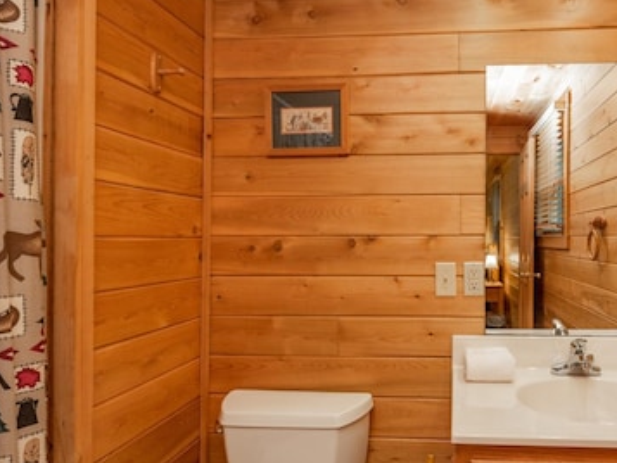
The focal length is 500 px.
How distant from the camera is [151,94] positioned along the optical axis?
5.20ft

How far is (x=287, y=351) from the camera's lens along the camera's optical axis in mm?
1863

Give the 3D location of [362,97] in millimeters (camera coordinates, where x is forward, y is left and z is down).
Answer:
(1790, -200, -481)

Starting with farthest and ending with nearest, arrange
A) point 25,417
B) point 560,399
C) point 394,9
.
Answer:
point 394,9
point 560,399
point 25,417

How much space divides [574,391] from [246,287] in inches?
46.1

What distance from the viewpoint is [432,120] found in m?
1.73

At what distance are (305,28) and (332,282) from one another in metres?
0.93

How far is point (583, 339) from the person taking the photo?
1.52 meters

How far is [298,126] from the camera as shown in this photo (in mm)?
1837

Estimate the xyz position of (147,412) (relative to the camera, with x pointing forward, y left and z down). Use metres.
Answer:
(1.58, 0.46, 0.53)

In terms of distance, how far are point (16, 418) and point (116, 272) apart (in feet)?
1.32

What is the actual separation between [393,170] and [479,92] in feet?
1.34

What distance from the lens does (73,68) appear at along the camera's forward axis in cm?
130

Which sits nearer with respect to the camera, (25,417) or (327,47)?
(25,417)

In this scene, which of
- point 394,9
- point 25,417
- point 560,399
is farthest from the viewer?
point 394,9

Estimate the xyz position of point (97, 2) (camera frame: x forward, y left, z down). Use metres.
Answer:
(1.36, 0.52, -0.58)

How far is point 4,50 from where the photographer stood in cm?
116

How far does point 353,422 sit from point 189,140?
110cm

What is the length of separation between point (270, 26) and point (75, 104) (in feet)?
2.75

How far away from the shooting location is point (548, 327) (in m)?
1.65

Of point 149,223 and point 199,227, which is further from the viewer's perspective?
point 199,227

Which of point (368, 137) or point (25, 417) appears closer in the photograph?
point (25, 417)

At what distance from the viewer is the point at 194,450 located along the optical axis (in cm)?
187
